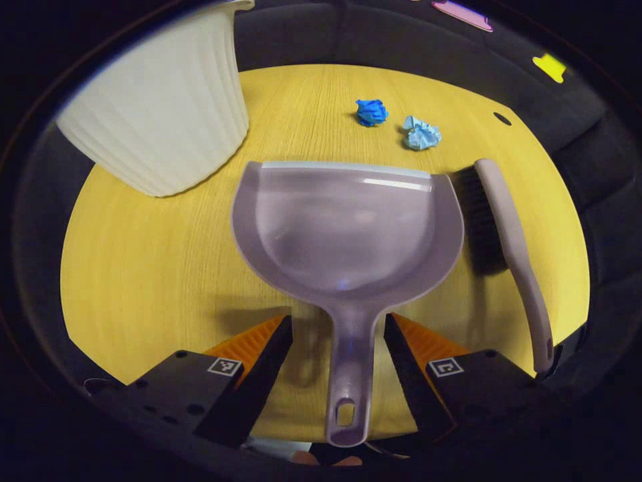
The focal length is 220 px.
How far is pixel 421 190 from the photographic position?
0.175 m

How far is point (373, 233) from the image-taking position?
0.569 ft

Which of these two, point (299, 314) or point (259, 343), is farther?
point (299, 314)

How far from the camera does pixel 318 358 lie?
0.502ft

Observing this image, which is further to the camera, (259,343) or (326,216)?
(326,216)

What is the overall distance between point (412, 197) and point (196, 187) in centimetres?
22.1

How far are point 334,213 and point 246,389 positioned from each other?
6.10 inches

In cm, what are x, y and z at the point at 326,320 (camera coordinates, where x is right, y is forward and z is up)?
(0.4, 16.2, -7.3)

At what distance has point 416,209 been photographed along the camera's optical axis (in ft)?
0.570

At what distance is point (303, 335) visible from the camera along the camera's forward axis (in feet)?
0.521

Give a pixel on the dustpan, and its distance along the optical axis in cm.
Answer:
[346, 227], 17.6 cm

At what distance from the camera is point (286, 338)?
0.122 m

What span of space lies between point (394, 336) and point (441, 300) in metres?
0.084

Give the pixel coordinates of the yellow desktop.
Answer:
(142, 281)

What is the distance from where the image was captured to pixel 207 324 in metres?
0.162

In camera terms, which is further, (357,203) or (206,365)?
(357,203)

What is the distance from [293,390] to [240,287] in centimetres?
11.5

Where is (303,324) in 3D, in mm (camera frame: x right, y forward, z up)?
(-15, 162, -77)

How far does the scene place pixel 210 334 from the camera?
0.521ft
